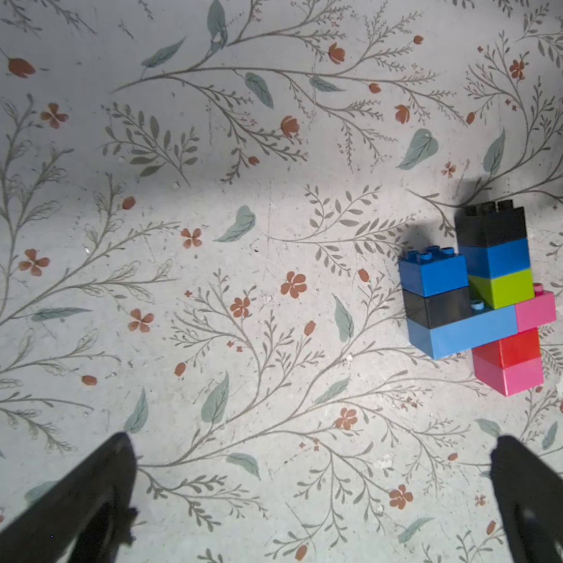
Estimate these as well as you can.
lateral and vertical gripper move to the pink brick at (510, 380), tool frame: right 125 mm, down 86 mm
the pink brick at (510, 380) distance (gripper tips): 188 mm
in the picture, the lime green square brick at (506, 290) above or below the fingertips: above
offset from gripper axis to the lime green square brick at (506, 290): right 120 mm, down 33 mm
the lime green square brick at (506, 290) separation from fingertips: 181 mm
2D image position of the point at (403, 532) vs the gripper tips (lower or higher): lower
